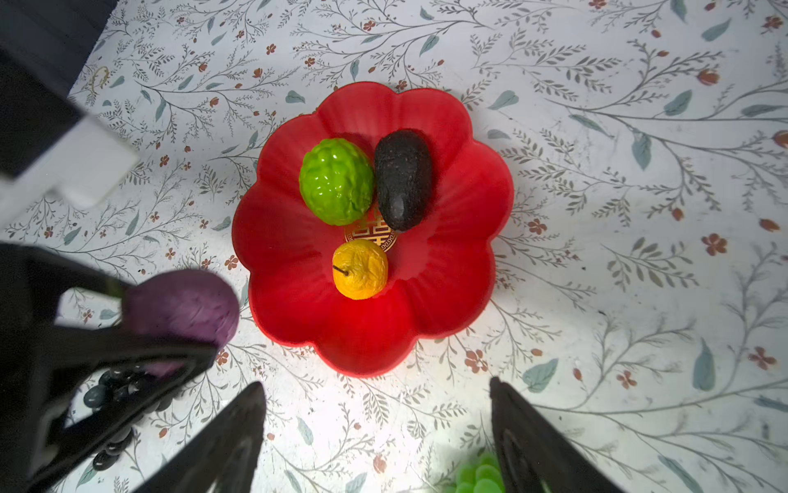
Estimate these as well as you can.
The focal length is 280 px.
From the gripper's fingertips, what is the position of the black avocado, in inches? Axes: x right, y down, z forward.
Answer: [0.8, -4.5, 5.8]
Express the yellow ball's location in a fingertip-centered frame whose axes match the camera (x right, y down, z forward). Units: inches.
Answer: [-0.6, -1.4, 5.3]
